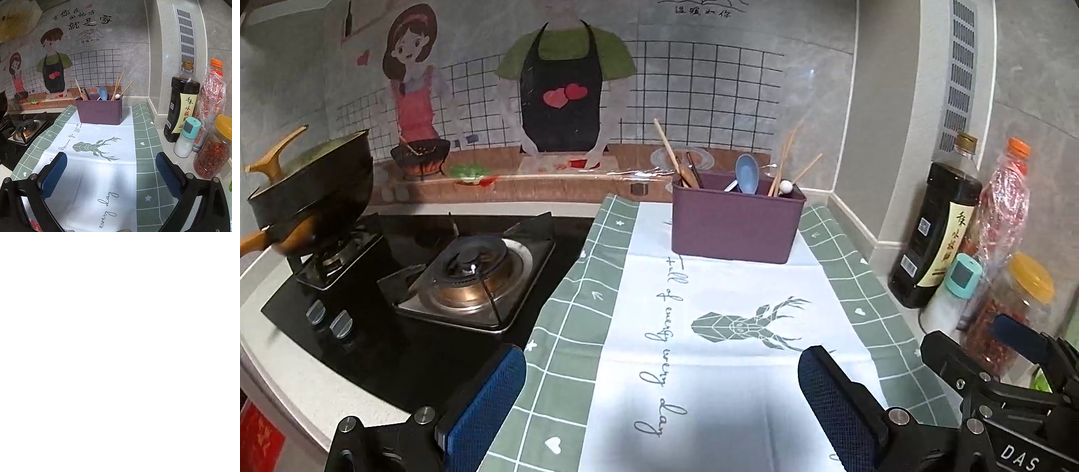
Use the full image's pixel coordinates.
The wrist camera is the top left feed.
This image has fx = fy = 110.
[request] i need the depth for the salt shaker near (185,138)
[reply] 10.0 inches
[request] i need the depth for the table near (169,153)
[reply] 11.9 inches
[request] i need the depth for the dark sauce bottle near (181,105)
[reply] 10.8 inches
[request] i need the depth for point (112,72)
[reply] 20.8 inches
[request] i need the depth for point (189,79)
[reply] 9.8 inches
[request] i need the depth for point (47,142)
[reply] 13.4 inches
